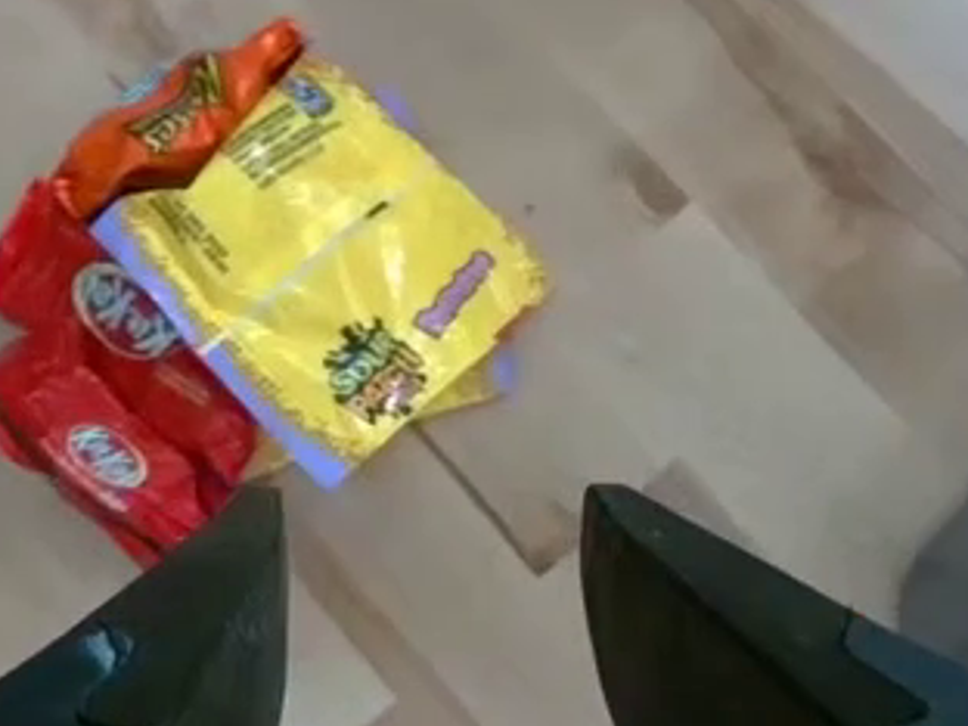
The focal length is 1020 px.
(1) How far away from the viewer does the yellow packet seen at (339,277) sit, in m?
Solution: 0.229m
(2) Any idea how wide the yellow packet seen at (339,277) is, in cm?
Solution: 7.2cm
